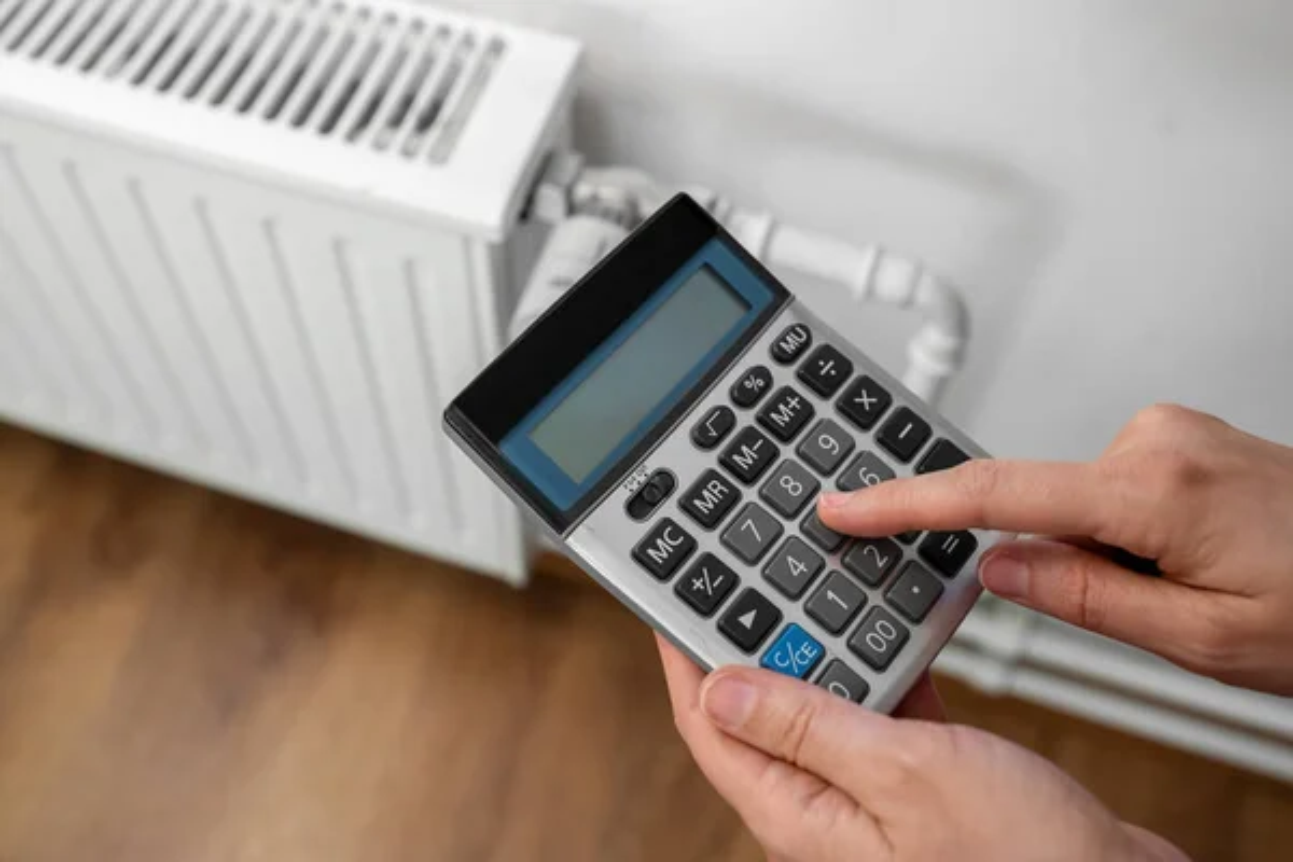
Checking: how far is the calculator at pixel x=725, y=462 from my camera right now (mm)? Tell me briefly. The calculator at pixel x=725, y=462 sits about 458 mm away.
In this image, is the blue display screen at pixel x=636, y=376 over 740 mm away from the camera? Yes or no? no
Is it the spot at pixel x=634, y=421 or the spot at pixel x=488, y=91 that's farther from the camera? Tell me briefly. The spot at pixel x=488, y=91 is more distant.
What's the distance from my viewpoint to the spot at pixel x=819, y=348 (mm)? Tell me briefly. 478 mm or so.
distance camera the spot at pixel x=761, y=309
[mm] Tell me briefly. The depth is 476 mm.
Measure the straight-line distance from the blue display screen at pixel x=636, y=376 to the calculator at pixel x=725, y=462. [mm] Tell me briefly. Approximately 32 mm.
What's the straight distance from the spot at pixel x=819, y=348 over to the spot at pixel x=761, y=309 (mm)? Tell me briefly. About 19 mm apart.
